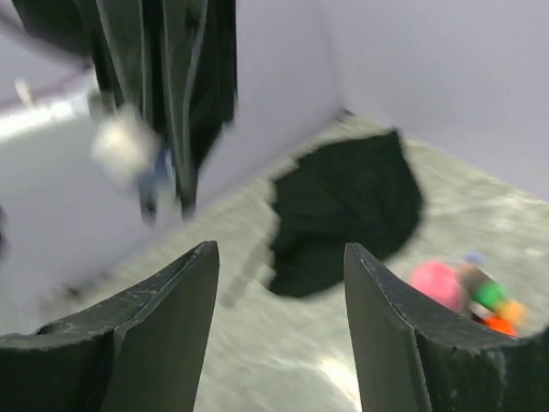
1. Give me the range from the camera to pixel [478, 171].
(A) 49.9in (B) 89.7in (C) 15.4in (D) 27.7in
(D)
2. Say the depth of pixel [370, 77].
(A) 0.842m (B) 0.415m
(A)
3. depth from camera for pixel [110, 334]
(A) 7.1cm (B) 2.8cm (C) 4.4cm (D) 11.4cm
(A)
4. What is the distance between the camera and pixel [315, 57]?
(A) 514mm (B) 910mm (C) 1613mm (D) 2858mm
(B)
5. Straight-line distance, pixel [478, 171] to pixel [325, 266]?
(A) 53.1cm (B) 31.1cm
(B)
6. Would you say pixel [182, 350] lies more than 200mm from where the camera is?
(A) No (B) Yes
(A)
